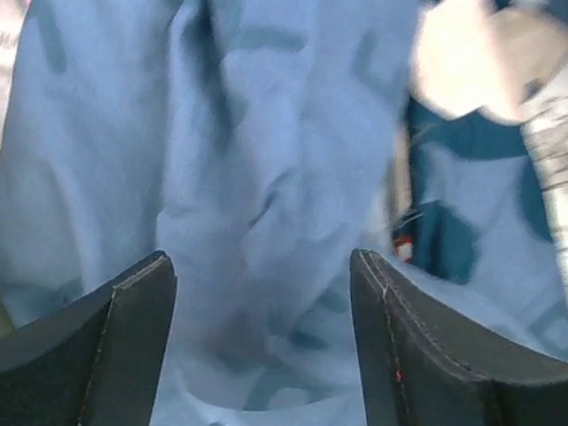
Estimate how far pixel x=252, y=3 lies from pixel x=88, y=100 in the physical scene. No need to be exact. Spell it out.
eighty-one millimetres
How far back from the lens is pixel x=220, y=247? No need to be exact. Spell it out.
two hundred sixteen millimetres
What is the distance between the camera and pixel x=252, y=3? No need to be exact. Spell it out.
two hundred fourteen millimetres
